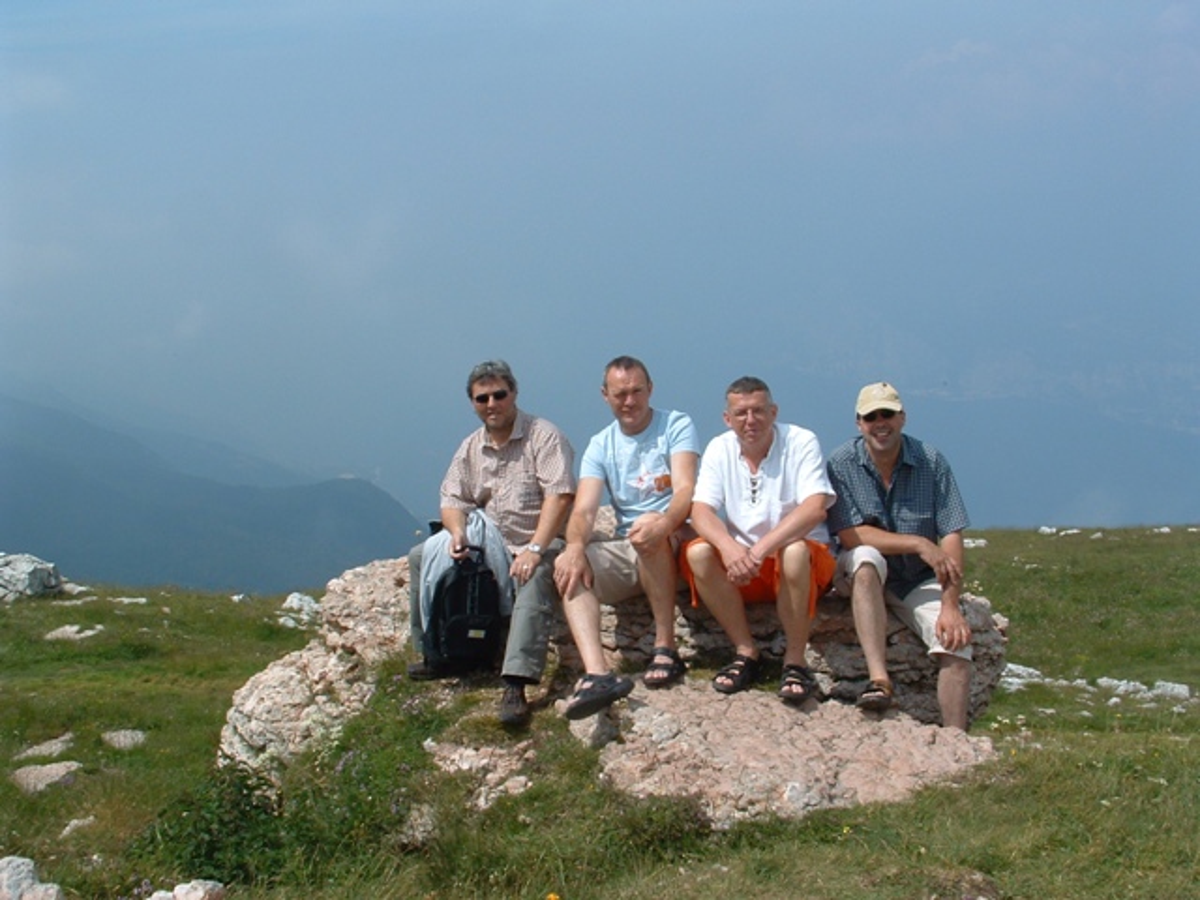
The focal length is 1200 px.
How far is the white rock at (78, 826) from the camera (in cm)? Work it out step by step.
Opposite edges: (59, 834), (95, 818)
Real size ~ 34.6 cm
Apparent size = sqrt((95 - 59)**2 + (834 - 818)**2) = 39 px
Distance from the camera = focal length * real size / apparent size = 1200 * 34.6 / 39 = 1064.6 cm
